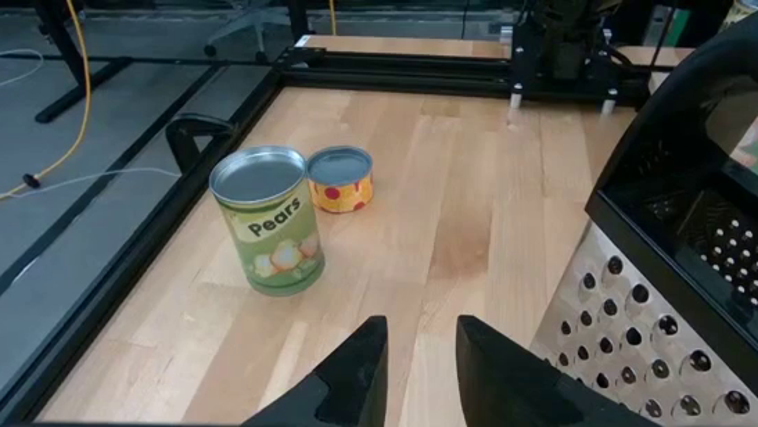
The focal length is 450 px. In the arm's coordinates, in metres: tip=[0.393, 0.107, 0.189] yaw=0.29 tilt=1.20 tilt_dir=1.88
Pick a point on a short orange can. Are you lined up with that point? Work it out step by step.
Short orange can: pixel (341, 179)
Going straight down, the gripper lands: below the picture
Error right in the picture: about -0.050 m
Error up in the picture: about 0.281 m
Picture right, in the arm's axes = (cos(yaw), sin(yaw)) = (cos(0.29), sin(0.29)) = (0.958, 0.286)
Picture up, in the arm's axes = (-sin(yaw), cos(yaw)) = (-0.286, 0.958)
Move = error right * picture right + error up * picture up = -0.050 * (0.958, 0.286) + 0.281 * (-0.286, 0.958) = (-0.128, 0.255) m
Target = tip + move = (0.393, 0.107) + (-0.128, 0.255) = (0.265, 0.362) m
Distance to move = sqrt((-0.128)^2 + 0.255^2) = 0.285 m
Lined up (within 0.02 m)? 0.285 >= 0.02, so no
